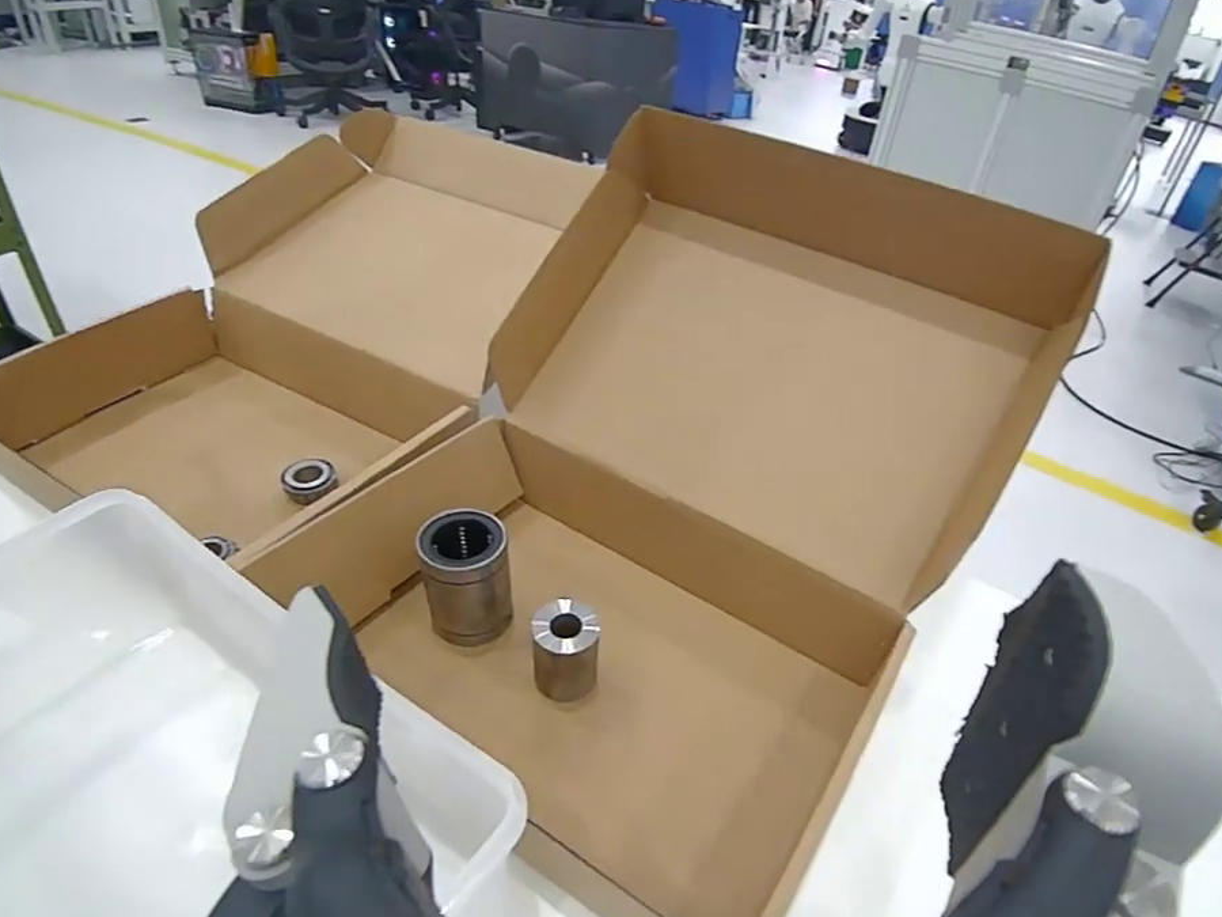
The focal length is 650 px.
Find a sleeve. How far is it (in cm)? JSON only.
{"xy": [462, 579], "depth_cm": 36.2}
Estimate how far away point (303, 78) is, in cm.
312.3
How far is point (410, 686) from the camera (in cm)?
38.0
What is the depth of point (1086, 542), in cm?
155.3
